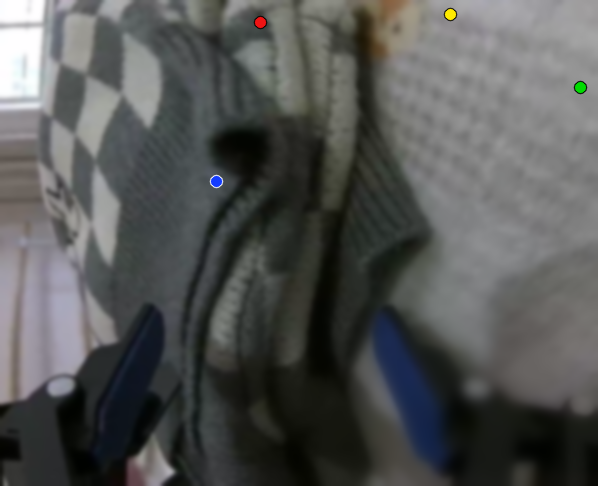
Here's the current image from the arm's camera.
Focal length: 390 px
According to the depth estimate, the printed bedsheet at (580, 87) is 6.9 cm from the camera.
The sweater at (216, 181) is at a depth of 11.1 cm.
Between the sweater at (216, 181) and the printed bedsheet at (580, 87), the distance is 10.4 cm.
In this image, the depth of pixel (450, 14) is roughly 9.8 cm.
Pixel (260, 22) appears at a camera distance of 11.2 cm.
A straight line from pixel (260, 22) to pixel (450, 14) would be 6.3 cm long.
